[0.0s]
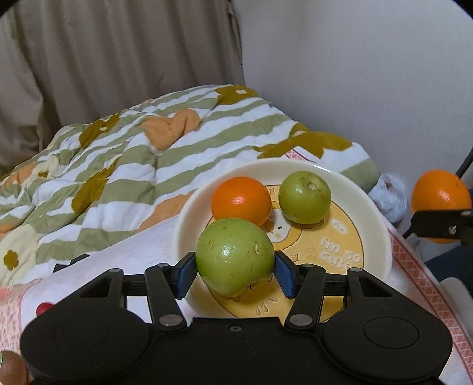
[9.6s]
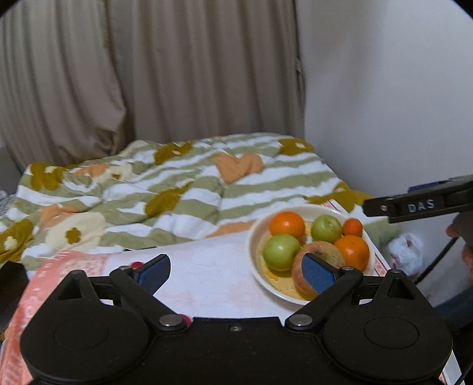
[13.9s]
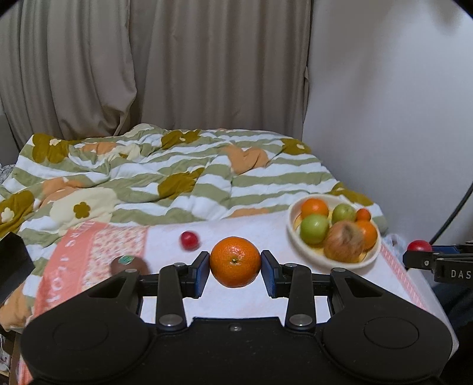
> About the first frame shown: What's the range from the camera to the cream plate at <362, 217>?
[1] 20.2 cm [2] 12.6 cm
1
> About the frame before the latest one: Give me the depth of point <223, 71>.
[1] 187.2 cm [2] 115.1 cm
2
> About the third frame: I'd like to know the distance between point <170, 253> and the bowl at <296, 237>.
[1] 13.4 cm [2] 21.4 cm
2
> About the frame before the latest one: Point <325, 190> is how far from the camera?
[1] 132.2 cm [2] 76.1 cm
2
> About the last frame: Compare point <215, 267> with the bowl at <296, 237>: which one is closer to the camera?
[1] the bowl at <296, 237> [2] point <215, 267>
2
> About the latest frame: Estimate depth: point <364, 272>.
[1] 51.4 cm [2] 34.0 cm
2
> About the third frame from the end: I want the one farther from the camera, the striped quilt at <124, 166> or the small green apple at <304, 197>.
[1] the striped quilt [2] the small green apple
1
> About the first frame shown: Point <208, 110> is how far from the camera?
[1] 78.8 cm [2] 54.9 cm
1
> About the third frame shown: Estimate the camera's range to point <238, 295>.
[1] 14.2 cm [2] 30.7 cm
2
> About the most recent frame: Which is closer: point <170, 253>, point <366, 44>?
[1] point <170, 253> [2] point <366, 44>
1
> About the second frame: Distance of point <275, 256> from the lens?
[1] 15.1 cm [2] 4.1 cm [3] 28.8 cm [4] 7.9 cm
3
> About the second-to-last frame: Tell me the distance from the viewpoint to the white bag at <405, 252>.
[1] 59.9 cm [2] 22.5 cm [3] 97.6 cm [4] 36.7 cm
1
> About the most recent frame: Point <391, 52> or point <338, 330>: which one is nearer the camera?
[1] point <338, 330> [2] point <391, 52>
1
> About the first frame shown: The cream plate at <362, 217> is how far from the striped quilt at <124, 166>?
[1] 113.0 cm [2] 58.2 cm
2
